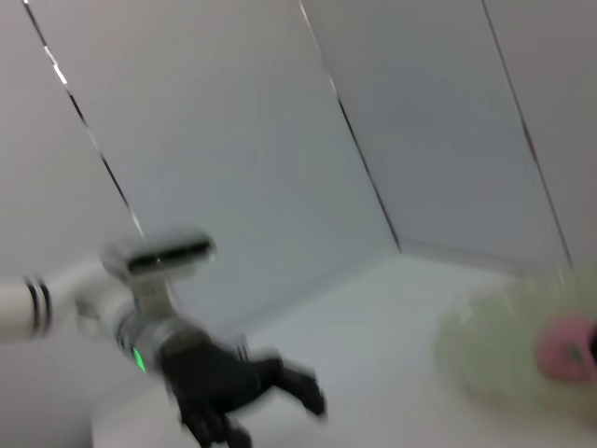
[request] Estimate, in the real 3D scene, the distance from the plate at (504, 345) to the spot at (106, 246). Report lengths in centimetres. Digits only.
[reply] 59.8
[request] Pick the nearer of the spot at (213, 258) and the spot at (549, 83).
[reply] spot at (549, 83)
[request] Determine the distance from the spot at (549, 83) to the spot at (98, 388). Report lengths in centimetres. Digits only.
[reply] 76.8
